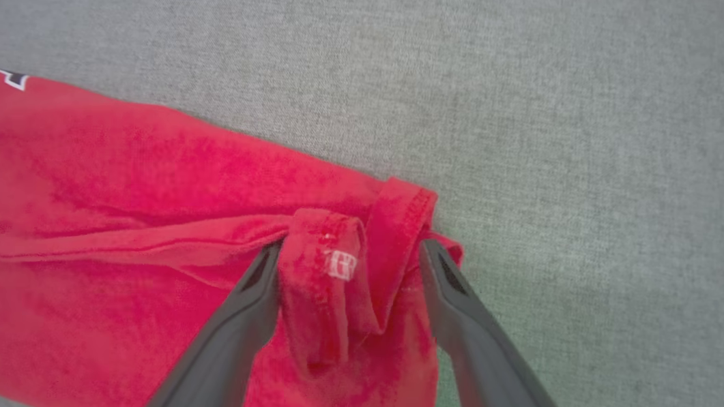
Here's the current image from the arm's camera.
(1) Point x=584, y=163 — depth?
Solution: 14.6 cm.
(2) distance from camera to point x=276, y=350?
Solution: 13.0 cm.
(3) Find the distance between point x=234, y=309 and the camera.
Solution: 7.6 cm.
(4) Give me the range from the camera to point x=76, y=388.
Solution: 13.8 cm.
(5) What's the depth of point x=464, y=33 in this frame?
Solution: 16.1 cm.
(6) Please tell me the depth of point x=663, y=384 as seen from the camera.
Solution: 13.0 cm.
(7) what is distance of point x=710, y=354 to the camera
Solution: 13.2 cm.
